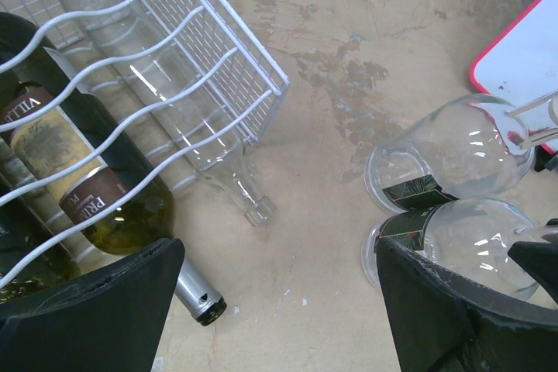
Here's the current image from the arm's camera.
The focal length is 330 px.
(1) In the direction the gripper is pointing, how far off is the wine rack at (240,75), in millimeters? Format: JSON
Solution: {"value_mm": 183}
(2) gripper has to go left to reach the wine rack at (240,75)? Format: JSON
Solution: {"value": true}
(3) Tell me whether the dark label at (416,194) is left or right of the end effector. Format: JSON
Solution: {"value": "right"}
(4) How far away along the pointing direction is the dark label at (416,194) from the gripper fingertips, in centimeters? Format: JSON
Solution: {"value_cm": 13.3}
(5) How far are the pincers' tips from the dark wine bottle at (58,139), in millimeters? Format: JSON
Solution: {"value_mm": 197}
